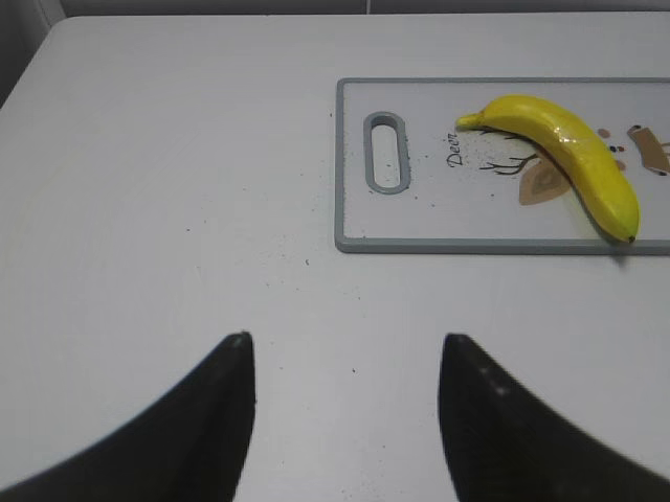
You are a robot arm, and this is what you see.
How much distance lies between the spot at pixel (377, 323) and the spot at pixel (617, 224), point to point, in cm? Tell me briefly.
Answer:
Somewhere around 19.7 centimeters.
Is the camera more than 30 centimeters away from the spot at pixel (582, 214)? True or false?
Answer:
True
What margin of depth does the spot at pixel (182, 129) have over the spot at pixel (94, 301), in cm? Tell me briefly.
Answer:
The gap is 11.7 centimeters.
Between the spot at pixel (142, 402) and the spot at pixel (94, 301), what's the distance, in cm? Tell me briefly.
Answer:
That's roughly 9.3 centimeters.
In this picture, how far from the camera is the spot at pixel (617, 224), in cm? Tell me briefly.
Answer:
Estimated at 39.2 centimeters.
How much distance separates the camera from the spot at pixel (107, 65), in cm? Tell me briefly.
Answer:
About 56.8 centimeters.
What is the Euclidean distance between the spot at pixel (107, 65) and the spot at pixel (182, 129), in cm? Tell me briefly.
Answer:
14.6 centimeters
Checking: how far is the spot at pixel (377, 323) from my camera right now, in cm? Tell me briefly.
Answer:
About 37.3 centimeters.
